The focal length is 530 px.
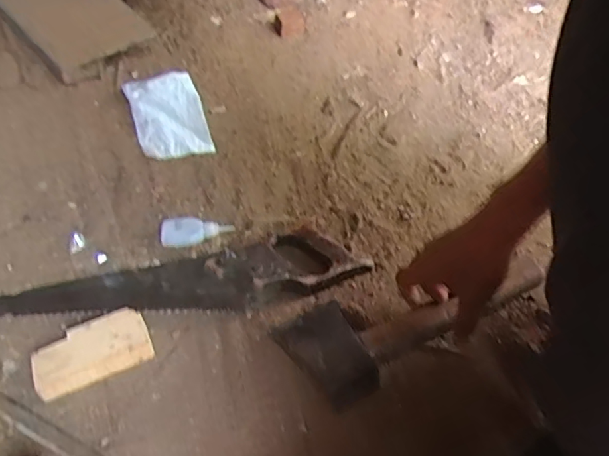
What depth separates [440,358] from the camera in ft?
1.70

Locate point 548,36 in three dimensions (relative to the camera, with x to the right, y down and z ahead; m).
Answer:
(0.454, -0.356, 0.982)

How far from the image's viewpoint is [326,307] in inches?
21.46

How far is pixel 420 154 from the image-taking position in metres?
0.74

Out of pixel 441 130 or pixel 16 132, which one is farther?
pixel 441 130

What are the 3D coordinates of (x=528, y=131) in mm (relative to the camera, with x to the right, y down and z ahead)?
(331, -142, 780)

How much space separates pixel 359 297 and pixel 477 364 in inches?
5.32

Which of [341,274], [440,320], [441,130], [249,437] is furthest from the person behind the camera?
[441,130]

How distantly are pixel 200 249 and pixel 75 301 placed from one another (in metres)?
0.14

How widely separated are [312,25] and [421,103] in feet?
0.80

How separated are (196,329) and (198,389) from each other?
6.3cm

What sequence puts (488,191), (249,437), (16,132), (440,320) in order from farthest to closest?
(488,191) → (16,132) → (440,320) → (249,437)

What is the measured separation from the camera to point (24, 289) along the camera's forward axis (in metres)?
0.55

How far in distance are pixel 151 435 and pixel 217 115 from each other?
439mm

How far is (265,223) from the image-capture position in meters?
0.63

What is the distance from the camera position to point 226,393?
0.49 metres

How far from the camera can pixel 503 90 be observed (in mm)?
867

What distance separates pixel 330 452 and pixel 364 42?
2.289 ft

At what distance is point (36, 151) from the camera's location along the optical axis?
0.62 meters

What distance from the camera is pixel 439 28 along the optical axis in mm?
980

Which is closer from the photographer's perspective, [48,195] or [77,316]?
[77,316]

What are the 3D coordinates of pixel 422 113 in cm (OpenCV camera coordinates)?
(17.8, -17.3, 79.9)

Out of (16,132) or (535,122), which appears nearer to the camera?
(16,132)
